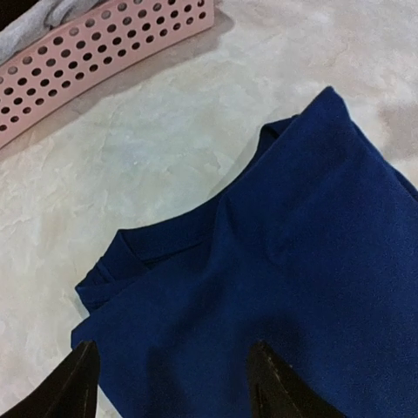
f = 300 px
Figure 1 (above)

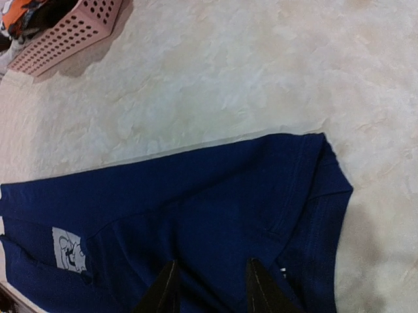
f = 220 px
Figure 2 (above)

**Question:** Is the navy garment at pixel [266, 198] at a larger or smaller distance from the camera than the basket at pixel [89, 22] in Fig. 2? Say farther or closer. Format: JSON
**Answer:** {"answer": "closer"}

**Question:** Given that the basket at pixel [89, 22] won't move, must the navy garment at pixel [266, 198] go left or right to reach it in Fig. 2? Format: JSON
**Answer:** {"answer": "left"}

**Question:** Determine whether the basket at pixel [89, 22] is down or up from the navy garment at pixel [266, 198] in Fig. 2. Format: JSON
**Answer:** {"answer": "up"}

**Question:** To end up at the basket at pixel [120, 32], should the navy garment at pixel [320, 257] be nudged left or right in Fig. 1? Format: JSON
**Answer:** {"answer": "left"}

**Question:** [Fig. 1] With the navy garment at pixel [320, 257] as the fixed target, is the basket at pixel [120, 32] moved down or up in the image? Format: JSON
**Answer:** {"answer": "down"}

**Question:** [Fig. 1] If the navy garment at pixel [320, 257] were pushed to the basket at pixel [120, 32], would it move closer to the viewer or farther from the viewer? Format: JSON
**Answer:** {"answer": "farther"}

